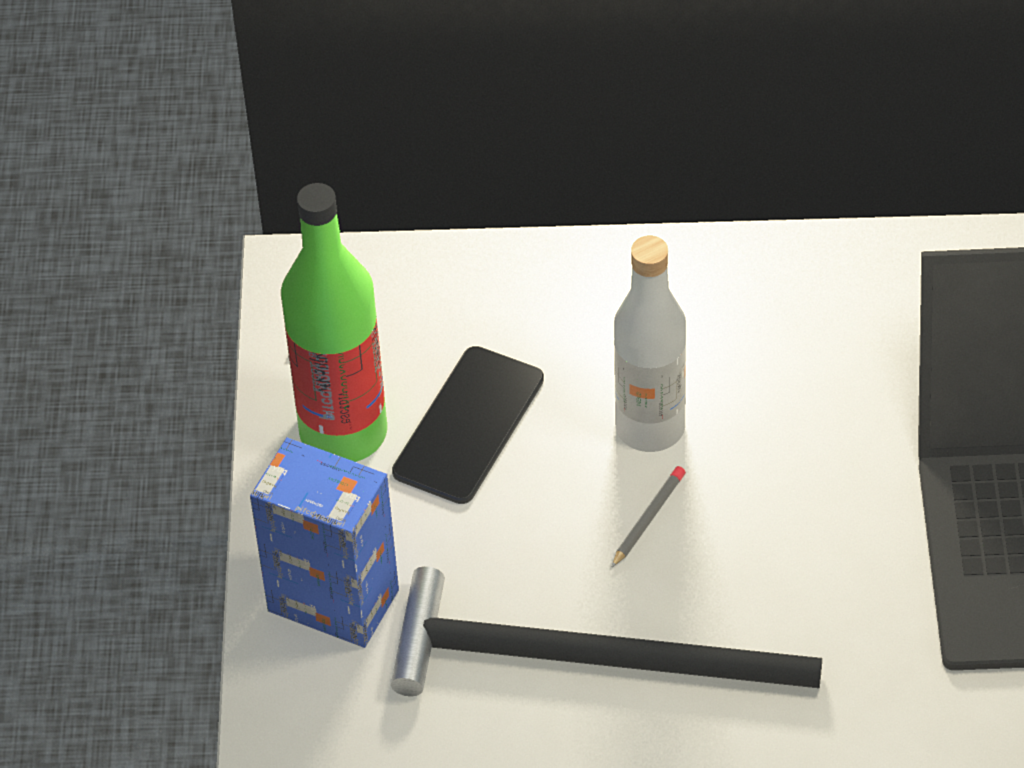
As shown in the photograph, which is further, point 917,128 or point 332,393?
point 917,128

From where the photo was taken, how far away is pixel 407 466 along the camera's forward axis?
9.842 feet

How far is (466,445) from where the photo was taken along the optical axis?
9.880 feet

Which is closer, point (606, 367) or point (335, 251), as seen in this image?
point (335, 251)

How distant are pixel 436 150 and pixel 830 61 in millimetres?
387

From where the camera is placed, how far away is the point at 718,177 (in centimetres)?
342.7

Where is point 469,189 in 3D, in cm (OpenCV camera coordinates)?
(-4.1, -18.8, 343.7)

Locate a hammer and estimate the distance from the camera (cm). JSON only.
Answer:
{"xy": [573, 647], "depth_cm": 286.3}

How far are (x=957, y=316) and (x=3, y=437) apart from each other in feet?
4.75

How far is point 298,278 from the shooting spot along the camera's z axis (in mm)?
2858

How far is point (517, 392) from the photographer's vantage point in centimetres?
304.5

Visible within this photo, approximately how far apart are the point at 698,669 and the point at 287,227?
2.696ft

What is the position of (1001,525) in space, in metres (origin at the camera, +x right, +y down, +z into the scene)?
(0.405, 0.117, 2.937)

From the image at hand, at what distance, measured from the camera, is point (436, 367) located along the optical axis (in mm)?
3075

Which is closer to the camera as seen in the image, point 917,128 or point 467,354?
point 467,354

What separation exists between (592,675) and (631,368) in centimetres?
25.7

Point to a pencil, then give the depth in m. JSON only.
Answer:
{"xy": [649, 514], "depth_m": 2.959}

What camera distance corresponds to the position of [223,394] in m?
4.04

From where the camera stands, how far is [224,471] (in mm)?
3972
